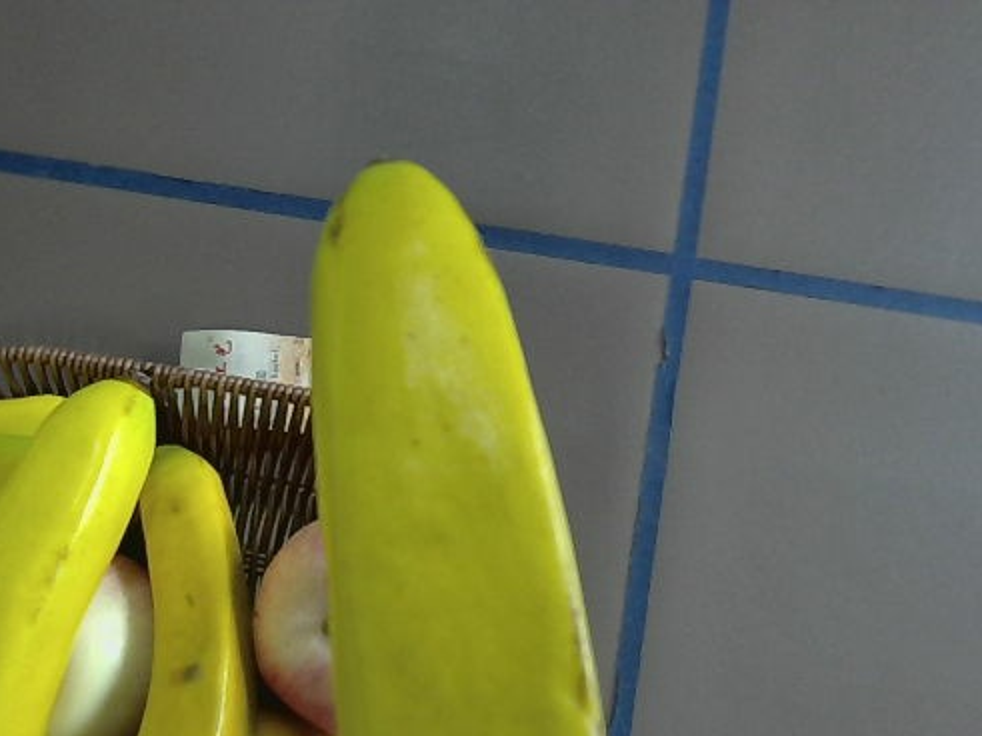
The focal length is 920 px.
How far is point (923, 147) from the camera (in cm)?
42.3
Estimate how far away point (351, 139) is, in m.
0.42
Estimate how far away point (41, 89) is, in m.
0.42
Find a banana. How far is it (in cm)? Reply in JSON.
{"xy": [469, 695], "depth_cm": 12.1}
